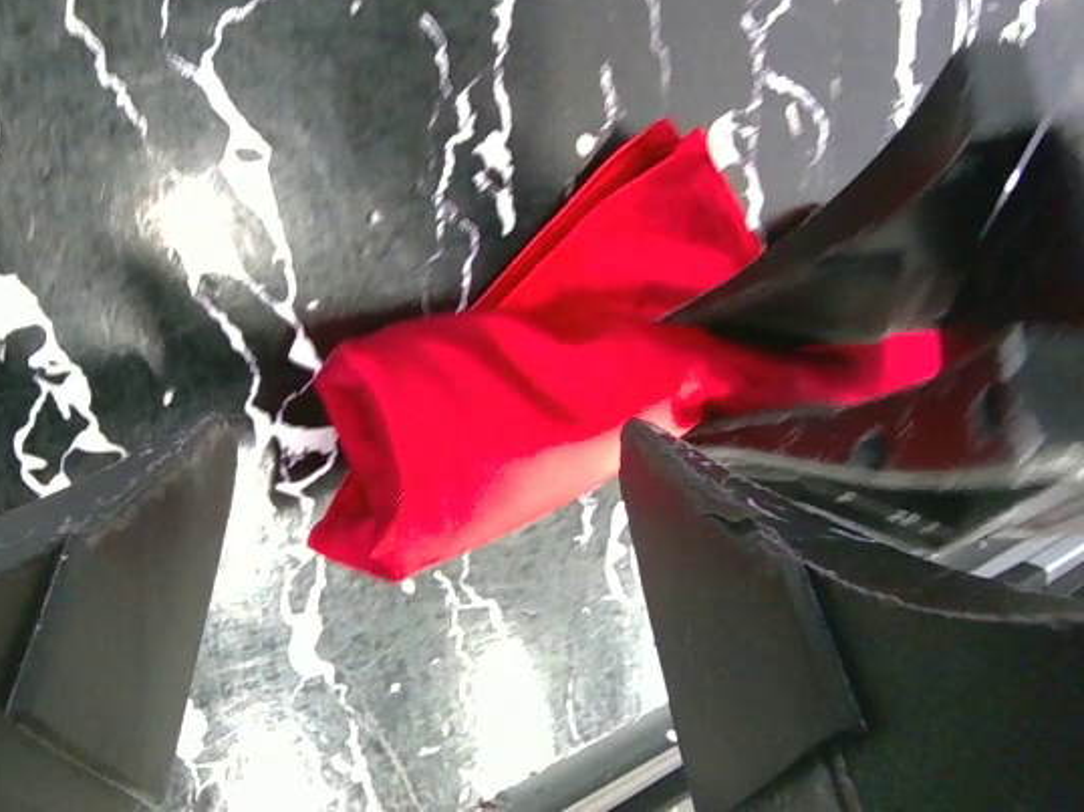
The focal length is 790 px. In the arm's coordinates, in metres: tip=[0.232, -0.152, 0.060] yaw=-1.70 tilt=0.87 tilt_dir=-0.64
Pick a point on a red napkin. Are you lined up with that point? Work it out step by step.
Red napkin: at (476, 420)
Where the gripper would land if lowered vertically: (381, 413)
Gap right in the image ≈ 0.020 m
Gap up in the image ≈ -0.002 m
Image right, in the arm's axes = (cos(yaw), sin(yaw)) = (cos(-1.70), sin(-1.70)) = (-0.129, -0.992)
Image up, in the arm's axes = (-sin(yaw), cos(yaw)) = (0.992, -0.129)
Move = gap right × image right + gap up × image up = 0.020 × (-0.129, -0.992) + (-0.002) × (0.992, -0.129) = (-0.005, -0.020) m
Target = tip + move = (0.232, -0.152) + (-0.005, -0.020) = (0.227, -0.172) m
Length of the move = √((-0.005)² + (-0.020)²) = 0.021 m
Lined up (within 0.02 m)? 0.021 ≥ 0.02, so no
